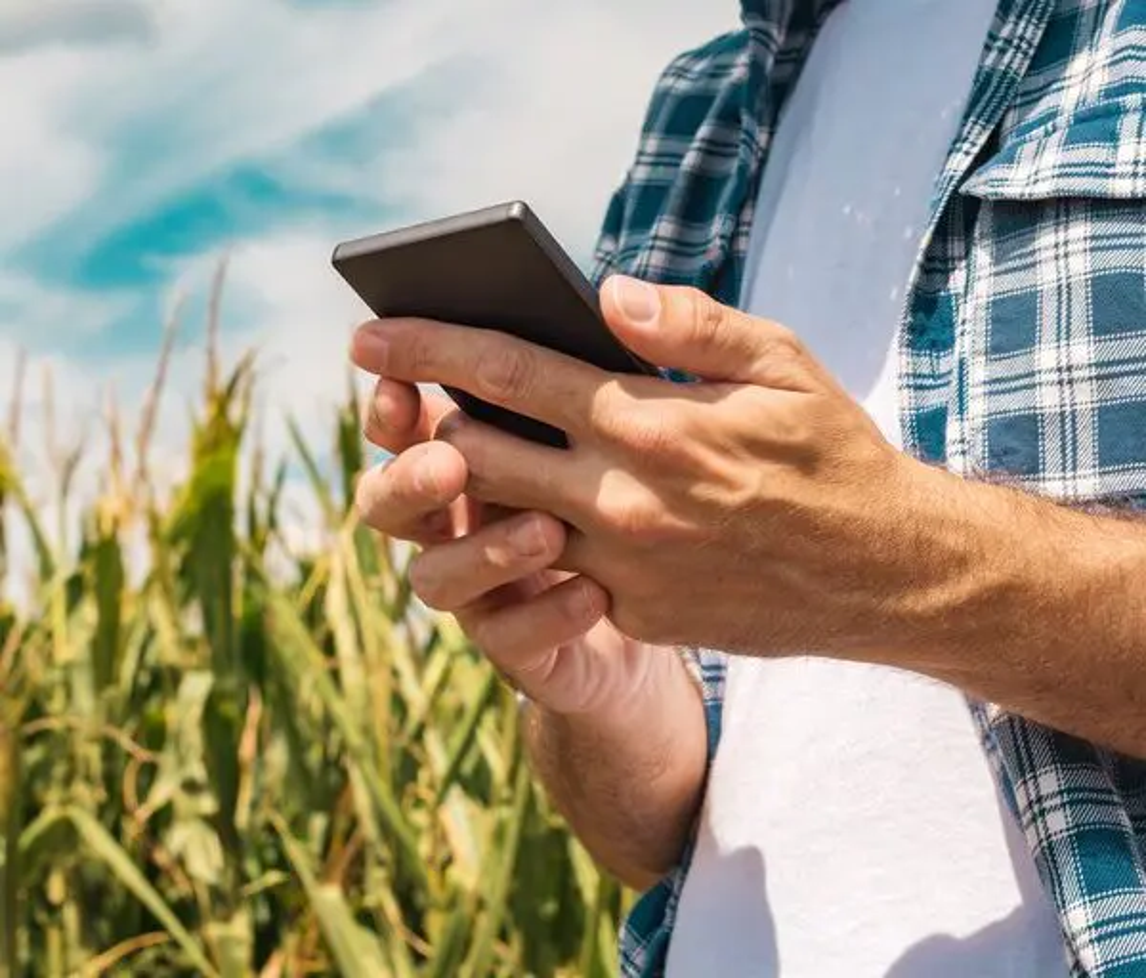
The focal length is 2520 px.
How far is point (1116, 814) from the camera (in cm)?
82.7
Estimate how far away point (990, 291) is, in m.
0.89
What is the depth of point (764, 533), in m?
0.73
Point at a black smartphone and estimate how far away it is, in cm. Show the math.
Location: (489, 293)
Endpoints: (344, 243), (657, 373)
Span in pixels = √((657 − 344)² + (373 − 243)²) = 339 px
True span ≈ 9.8 cm
Depth = focal length × true span ÷ span in pixels = 2520 × 9.8 ÷ 339 = 72.8 cm
